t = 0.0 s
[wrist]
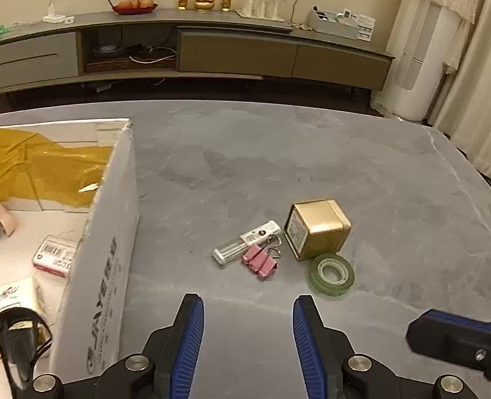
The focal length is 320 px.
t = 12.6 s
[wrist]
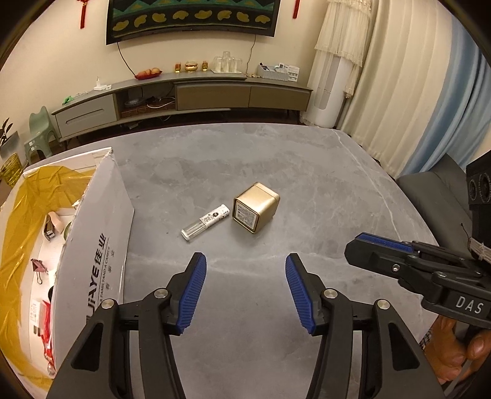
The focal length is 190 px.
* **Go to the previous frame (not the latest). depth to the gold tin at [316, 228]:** 0.304 m
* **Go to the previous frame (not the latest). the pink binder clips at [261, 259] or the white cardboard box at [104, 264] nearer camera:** the white cardboard box
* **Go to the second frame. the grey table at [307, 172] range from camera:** 0.405 m
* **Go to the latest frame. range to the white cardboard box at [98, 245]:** 0.148 m
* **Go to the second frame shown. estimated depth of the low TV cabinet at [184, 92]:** 1.143 m
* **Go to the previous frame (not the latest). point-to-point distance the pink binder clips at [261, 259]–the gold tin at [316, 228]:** 0.064 m
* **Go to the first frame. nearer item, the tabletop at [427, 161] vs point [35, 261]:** point [35, 261]
